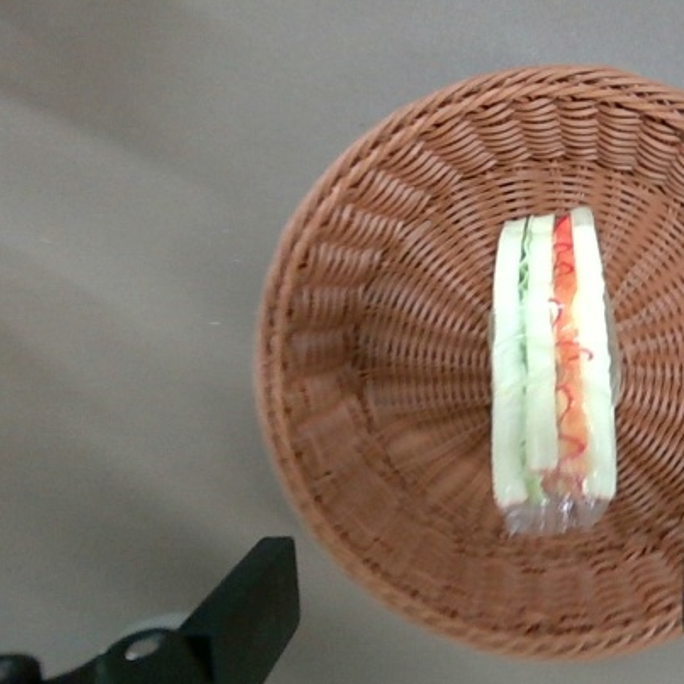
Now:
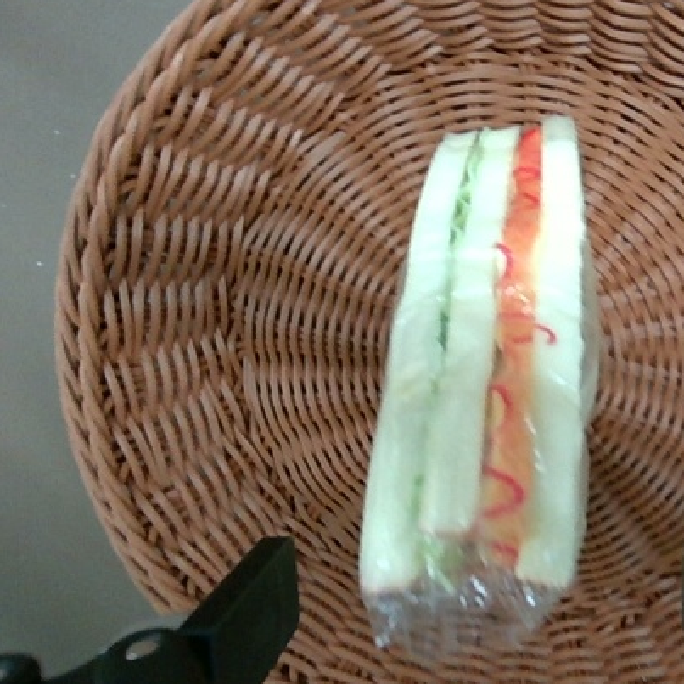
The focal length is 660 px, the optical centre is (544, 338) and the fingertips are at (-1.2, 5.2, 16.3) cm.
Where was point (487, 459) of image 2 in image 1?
[560, 429]
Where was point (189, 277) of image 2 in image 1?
[332, 327]
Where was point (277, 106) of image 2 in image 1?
[389, 209]
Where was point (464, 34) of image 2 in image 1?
[512, 153]
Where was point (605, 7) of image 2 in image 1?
[606, 134]
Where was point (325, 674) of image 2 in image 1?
[441, 595]
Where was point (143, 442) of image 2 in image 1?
[310, 441]
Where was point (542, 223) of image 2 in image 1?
[577, 283]
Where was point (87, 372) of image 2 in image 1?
[278, 393]
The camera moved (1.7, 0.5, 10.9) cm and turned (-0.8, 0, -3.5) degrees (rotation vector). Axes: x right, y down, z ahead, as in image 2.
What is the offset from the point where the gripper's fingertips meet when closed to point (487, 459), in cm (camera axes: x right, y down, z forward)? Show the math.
Same point in image 1: (560, 429)
Lens distortion: small
Corrected for the turn = (560, 429) rotated by (0.8, 0, 3.5) degrees = (555, 420)
Disparity in x = 555 - 487 = 68 px
Pixels from centre = 555 - 544 = 11 px
Depth = (focal length * move right - pixels from centre * move ahead) / disparity = (660 * 1.7 - 11 * 10.9) / 68 = (1122 - 119.9) / 68 = 1002.1 / 68 = 14.7 cm
Right of the camera = (x - centre x) * depth / focal length = (487 - 544) * 14.7 / 660 = -1.3 cm
Down from the camera = (y - centre y) * depth / focal length = (459 - 338) * 14.7 / 660 = 2.7 cm
From the fingertips = (right, down, depth) - fingertips = (-1.3, 2.7, 14.7) - (-1.2, 5.2, 16.3) = (-0.1, -2.5, -1.6) cm
If I closed now, would that point be between the fingertips? no
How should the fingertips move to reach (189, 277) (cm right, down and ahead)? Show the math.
Same point in image 1: (332, 327)
Lens distortion: small
Corrected for the turn = (332, 327) rotated by (0.8, 0, 3.5) degrees = (333, 305)
Disparity in x = 333 - 189 = 144 px
Pixels from centre = 333 - 544 = -211 px
Depth = (focal length * move right - pixels from centre * move ahead) / disparity = (660 * 1.7 - (-211) * 10.9) / 144 = (1122 - (-2299.9)) / 144 = 3421.9 / 144 = 23.8 cm
Right of the camera = (x - centre x) * depth / focal length = (189 - 544) * 23.8 / 660 = -12.8 cm
Down from the camera = (y - centre y) * depth / focal length = (277 - 338) * 23.8 / 660 = -2.2 cm
From the fingertips = (right, down, depth) - fingertips = (-12.8, -2.2, 23.8) - (-1.2, 5.2, 16.3) = (-11.6, -7.4, 7.5) cm
If I closed now, would that point be between the fingertips? no
